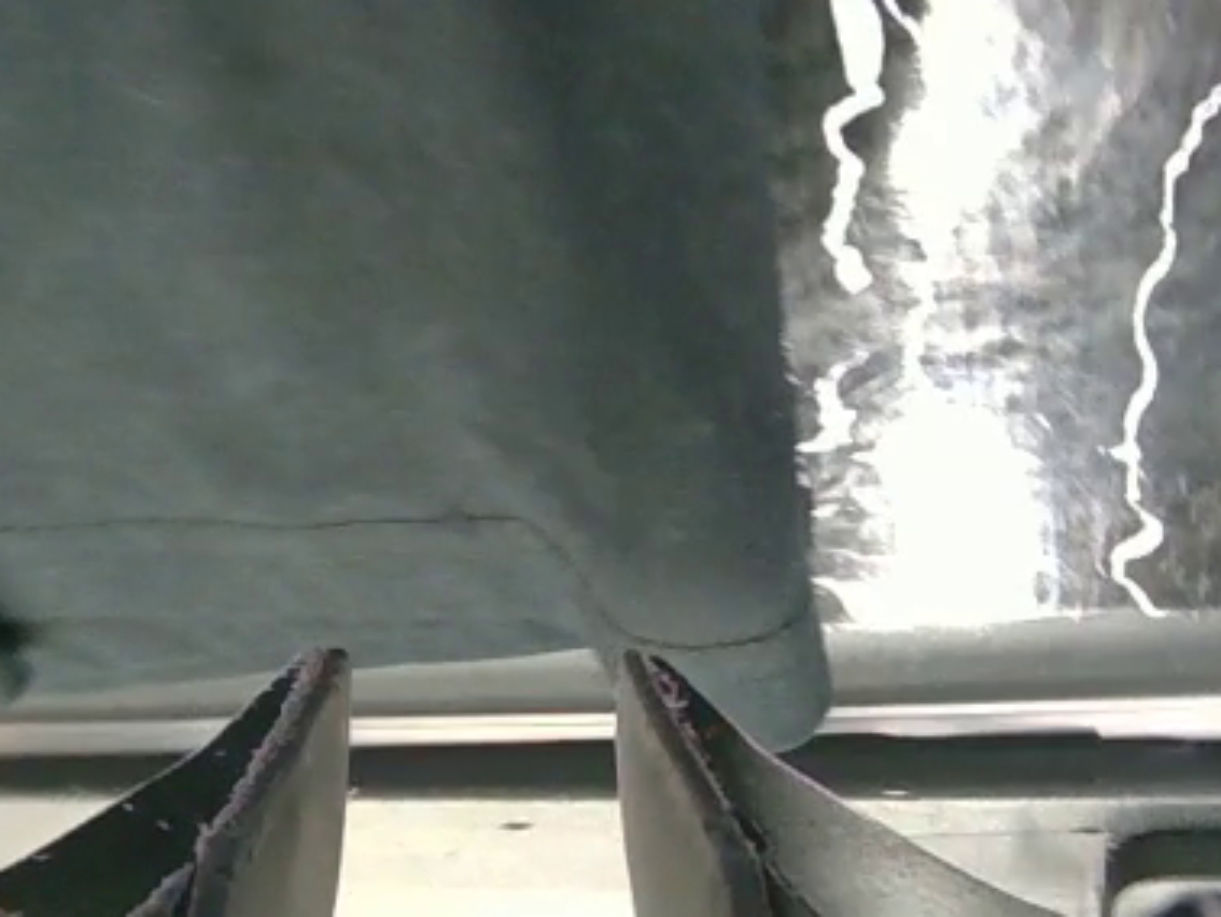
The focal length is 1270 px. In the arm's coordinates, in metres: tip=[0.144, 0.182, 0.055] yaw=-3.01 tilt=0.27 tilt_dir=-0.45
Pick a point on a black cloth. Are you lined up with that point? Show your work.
Black cloth: pixel (82, 214)
Spot straight below the gripper: (554, 440)
Error right in the picture ≈ -0.067 m
Error up in the picture ≈ 0.030 m
Picture right, in the arm's axes = (cos(yaw), sin(yaw)) = (cos(-3.01), sin(-3.01)) = (-0.991, -0.131)
Picture up, in the arm's axes = (-sin(yaw), cos(yaw)) = (0.131, -0.991)
Move = error right × picture right + error up × picture up = -0.067 × (-0.991, -0.131) + 0.030 × (0.131, -0.991) = (0.070, -0.021) m
Target = tip + move = (0.144, 0.182) + (0.070, -0.021) = (0.214, 0.161) m
Length of the move = √(0.070² + (-0.021)²) = 0.073 m
Lined up (within 0.02 m)? 0.073 ≥ 0.02, so no
